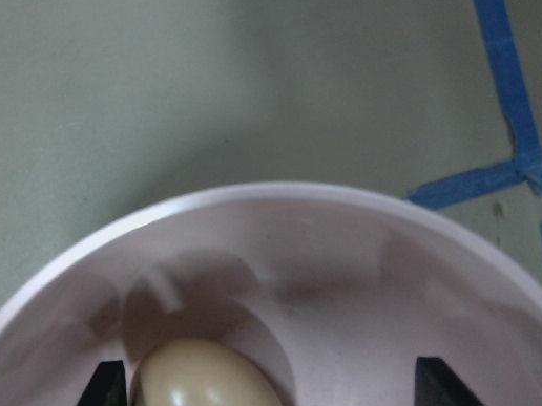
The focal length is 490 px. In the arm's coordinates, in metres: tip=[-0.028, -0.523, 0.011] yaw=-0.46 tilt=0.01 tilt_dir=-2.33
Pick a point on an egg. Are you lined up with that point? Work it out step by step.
Egg: pixel (211, 396)
Going straight down, the gripper lands at: (266, 373)
Gap right in the picture ≈ -0.017 m
Gap up in the picture ≈ 0.004 m
Picture right, in the arm's axes = (cos(yaw), sin(yaw)) = (cos(-0.46), sin(-0.46)) = (0.896, -0.444)
Picture up, in the arm's axes = (-sin(yaw), cos(yaw)) = (0.444, 0.896)
Move = gap right × picture right + gap up × picture up = -0.017 × (0.896, -0.444) + 0.004 × (0.444, 0.896) = (-0.013, 0.011) m
Target = tip + move = (-0.028, -0.523) + (-0.013, 0.011) = (-0.041, -0.512) m
Length of the move = √((-0.013)² + 0.011²) = 0.017 m
Lined up (within 0.02 m)? 0.017 < 0.02, so yes
